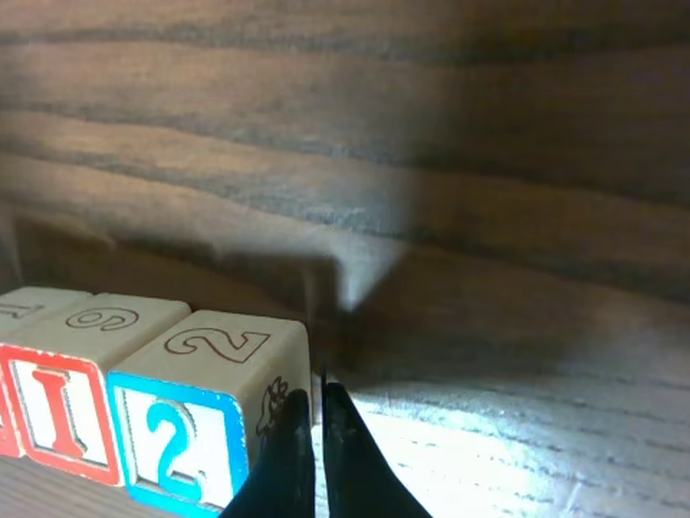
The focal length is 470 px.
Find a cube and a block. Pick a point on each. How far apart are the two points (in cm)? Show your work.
Cube: at (200, 387), depth ≈ 7.9 cm
Block: at (56, 357), depth ≈ 9.1 cm
Gap in the image plane ≈ 3.1 cm
Depth gap = 9.1 − 7.9 = 1.2 cm
Straight-line distance = √(gap in the image plane² + depth gap²) = √(3.1² + 1.2²) = 3.3 cm
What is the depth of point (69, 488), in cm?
15.5
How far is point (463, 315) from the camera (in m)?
0.088
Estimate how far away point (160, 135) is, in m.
0.104
